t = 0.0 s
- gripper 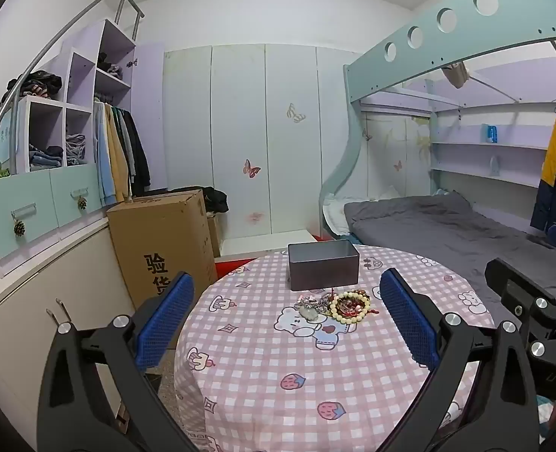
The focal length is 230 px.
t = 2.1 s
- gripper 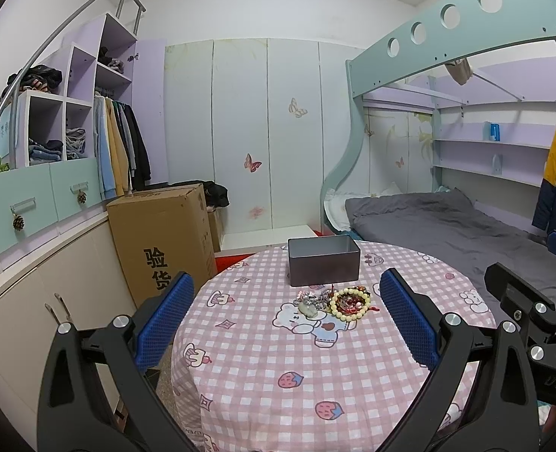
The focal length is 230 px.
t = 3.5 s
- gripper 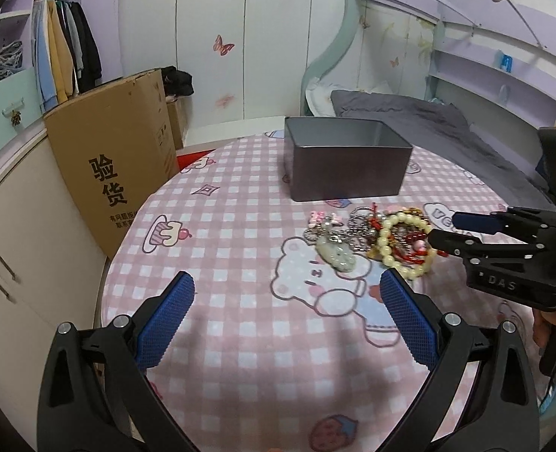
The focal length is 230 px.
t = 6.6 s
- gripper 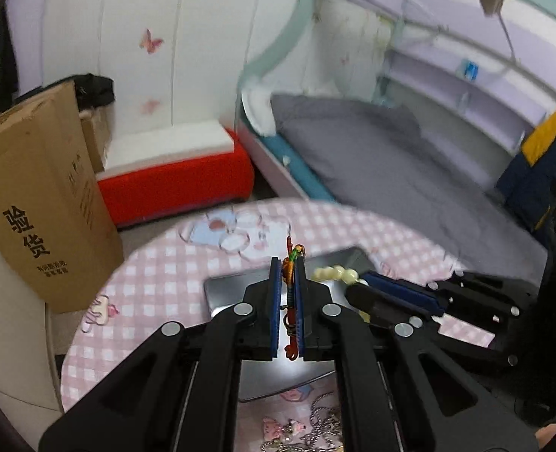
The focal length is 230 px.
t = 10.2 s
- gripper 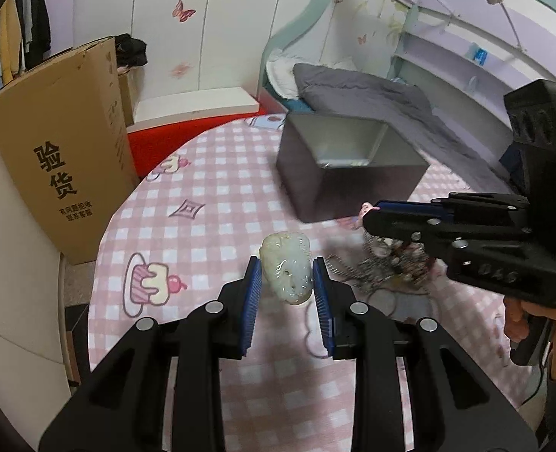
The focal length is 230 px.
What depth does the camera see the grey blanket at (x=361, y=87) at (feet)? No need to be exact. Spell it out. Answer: four feet
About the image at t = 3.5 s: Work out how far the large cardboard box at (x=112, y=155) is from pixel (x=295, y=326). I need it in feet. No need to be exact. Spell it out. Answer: three feet
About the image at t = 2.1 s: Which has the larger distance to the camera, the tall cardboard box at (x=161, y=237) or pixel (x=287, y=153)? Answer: pixel (x=287, y=153)
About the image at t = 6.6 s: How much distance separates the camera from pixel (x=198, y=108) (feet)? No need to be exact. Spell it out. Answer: four feet
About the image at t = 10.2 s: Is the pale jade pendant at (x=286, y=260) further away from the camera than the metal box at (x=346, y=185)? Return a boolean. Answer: false
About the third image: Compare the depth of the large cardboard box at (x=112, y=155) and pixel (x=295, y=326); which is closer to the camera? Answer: pixel (x=295, y=326)
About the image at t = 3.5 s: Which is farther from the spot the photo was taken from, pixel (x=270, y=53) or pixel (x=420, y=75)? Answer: pixel (x=420, y=75)
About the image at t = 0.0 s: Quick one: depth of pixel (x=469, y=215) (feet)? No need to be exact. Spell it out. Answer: four feet
